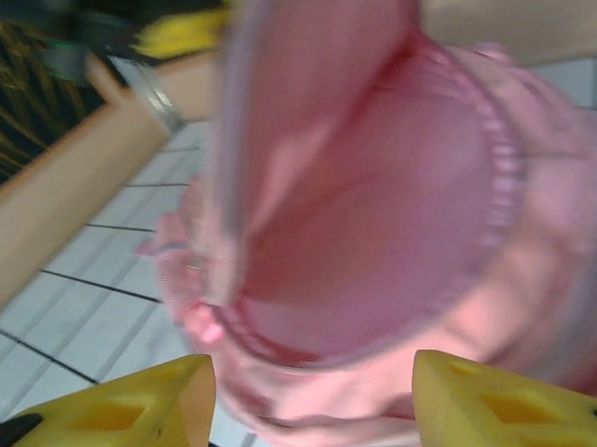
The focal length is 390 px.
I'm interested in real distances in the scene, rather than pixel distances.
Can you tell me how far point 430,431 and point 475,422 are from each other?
24 millimetres

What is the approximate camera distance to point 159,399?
0.069m

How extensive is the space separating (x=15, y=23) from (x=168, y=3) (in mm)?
58

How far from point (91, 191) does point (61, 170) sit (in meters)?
0.065

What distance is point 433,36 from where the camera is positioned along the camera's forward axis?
0.529m

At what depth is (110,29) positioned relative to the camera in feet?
0.509

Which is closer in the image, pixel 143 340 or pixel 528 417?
pixel 528 417

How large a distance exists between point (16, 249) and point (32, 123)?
222mm

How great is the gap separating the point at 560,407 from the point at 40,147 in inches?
32.40

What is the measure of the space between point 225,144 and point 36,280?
23.51 inches

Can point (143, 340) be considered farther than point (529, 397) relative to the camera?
Yes

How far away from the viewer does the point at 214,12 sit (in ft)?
0.558

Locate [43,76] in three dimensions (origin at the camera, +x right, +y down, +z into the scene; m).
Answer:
(-0.454, -0.261, 0.696)

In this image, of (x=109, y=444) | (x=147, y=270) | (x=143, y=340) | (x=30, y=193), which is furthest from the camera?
(x=30, y=193)

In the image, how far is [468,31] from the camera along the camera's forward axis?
0.504 m

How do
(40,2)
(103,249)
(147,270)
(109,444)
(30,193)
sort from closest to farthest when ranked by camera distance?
(109,444) < (40,2) < (147,270) < (103,249) < (30,193)

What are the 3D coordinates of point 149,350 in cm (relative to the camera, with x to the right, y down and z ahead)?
(-15.0, 12.8, 39.1)

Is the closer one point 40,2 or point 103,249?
point 40,2

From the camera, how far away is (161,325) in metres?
0.409

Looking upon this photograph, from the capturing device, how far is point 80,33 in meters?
0.158

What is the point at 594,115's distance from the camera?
14.60 inches

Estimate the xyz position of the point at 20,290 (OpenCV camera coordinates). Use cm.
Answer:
(-43.2, 10.4, 60.3)

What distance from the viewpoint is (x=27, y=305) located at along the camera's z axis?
561 mm
